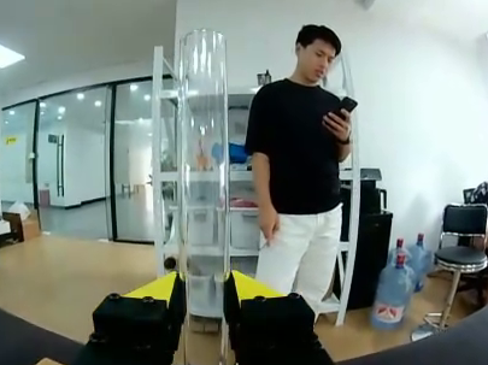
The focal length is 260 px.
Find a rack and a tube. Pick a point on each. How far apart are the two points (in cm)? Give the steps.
Rack: pixel (164, 96), depth ≈ 136.5 cm
Tube: pixel (201, 102), depth ≈ 10.0 cm
Difference in the image plane ≈ 51.8 cm
Depth difference = 136.5 - 10.0 = 126.5 cm
Total distance = √(difference in the image plane² + depth difference²) = √(51.8² + 126.5²) = 136.7 cm
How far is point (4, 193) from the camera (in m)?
3.665
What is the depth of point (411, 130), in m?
1.611
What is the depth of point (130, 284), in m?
2.071
